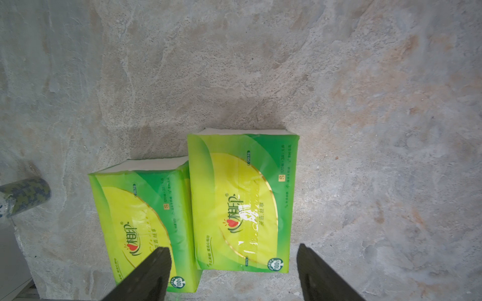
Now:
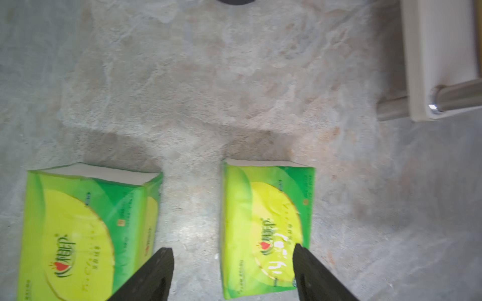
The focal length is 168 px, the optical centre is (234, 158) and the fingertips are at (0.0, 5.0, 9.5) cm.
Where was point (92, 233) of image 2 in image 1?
[146, 218]
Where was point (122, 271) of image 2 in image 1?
[179, 248]
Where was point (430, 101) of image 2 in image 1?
out of view
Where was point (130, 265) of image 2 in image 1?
[184, 242]
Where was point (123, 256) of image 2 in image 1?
[176, 235]
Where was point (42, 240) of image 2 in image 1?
[114, 228]
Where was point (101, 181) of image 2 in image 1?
[141, 172]
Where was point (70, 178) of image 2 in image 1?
[117, 174]
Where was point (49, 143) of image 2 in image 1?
[104, 149]
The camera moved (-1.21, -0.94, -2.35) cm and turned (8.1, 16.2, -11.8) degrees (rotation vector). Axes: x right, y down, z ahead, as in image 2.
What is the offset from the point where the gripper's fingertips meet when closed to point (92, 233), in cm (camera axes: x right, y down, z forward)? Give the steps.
In image 1: (146, 218)
Lens distortion: small
With the camera's turn undone = (146, 218) rotated by (-8.1, -16.2, 11.8) degrees = (45, 234)
Shift in x = 45 - 92 = -47 px
Pixels from centre = 45 - 234 = -189 px
Depth = (focal length × move right - pixels from centre × move ahead) / shift = (168 × (-1.21) - (-189) × (-2.35)) / (-47) = (-203.28 - 444.15) / (-47) = -647.43 / (-47) = 13.8 cm
Right of the camera ≈ -11.6 cm
Down from the camera ≈ 5.7 cm
Offset = (right, down, depth) - fingertips = (-11.6, 5.7, 13.8) - (0.0, 5.0, 9.5) = (-11.6, 0.7, 4.3) cm
If I closed now, would that point be between the fingertips? no
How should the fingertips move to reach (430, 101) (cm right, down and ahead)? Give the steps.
In image 1: out of view, so can't triangulate
Estimated depth ≈ 18.7 cm
Right of the camera ≈ 21.8 cm
Down from the camera ≈ -6.0 cm
Offset = (right, down, depth) - fingertips = (21.8, -6.0, 18.7) - (0.0, 5.0, 9.5) = (21.8, -11.0, 9.2) cm
If I closed now, would that point be between the fingertips? no
